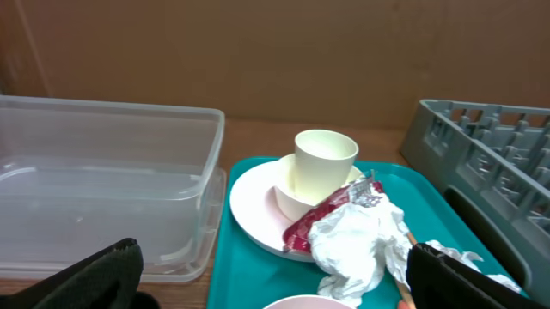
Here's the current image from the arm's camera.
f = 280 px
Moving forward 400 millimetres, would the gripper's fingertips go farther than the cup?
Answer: Yes.
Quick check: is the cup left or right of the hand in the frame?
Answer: right
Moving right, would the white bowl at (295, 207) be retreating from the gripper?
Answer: Yes.
